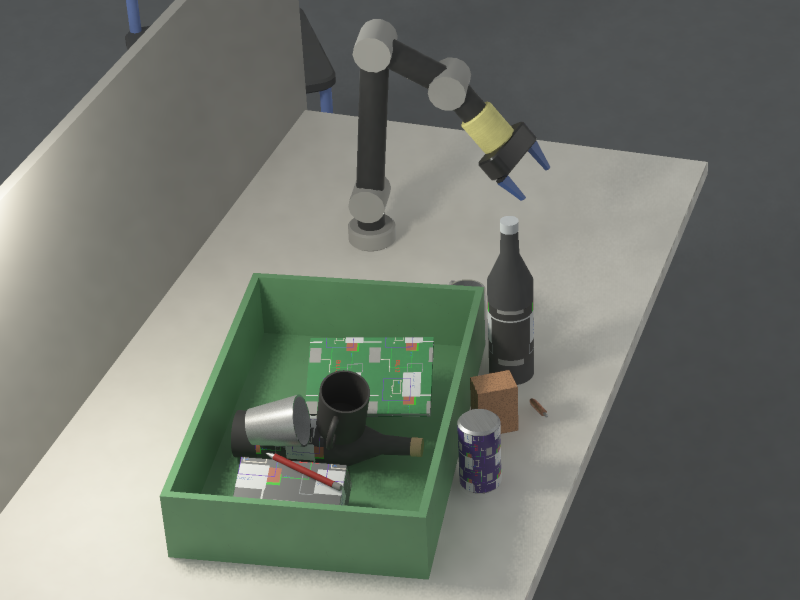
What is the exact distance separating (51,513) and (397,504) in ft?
1.775

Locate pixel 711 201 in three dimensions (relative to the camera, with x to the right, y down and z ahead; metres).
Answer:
(0.769, -0.243, 5.054)

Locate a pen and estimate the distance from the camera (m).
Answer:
(306, 471), 3.100 m

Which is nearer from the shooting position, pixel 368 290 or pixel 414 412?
pixel 414 412

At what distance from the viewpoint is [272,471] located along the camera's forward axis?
122.65 inches

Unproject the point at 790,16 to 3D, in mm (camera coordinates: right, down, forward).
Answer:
(1117, -811, 5857)

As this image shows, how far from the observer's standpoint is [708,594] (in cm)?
389.3

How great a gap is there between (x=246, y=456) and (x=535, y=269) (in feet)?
2.392

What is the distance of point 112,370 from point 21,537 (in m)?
0.438

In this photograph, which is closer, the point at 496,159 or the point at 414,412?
the point at 414,412

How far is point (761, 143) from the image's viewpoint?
5275 mm

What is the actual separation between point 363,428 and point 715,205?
206.5 cm

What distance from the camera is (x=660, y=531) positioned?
13.282 feet

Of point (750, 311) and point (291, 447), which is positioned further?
point (750, 311)

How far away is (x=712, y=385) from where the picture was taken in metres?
4.434

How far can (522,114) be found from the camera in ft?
17.898

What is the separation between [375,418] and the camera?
11.010ft

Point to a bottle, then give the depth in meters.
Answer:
(510, 308), 3.331 meters

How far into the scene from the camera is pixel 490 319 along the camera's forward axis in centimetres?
336.8
